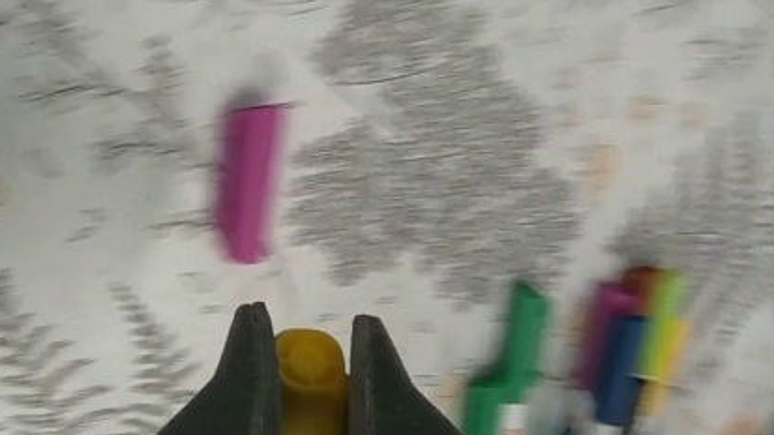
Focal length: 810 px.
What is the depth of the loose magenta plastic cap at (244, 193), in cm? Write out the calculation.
Physical size ≈ 4.1 cm
Edges: (236, 261), (256, 105)
Apparent size = √((256 − 236)² + (261 − 105)²) = 157 px
Distance from the camera = focal length × physical size ÷ apparent size = 810 × 4.1 ÷ 157 = 21.2 cm
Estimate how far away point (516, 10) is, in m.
0.247
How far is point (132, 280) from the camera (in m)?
0.205
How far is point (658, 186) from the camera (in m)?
0.305
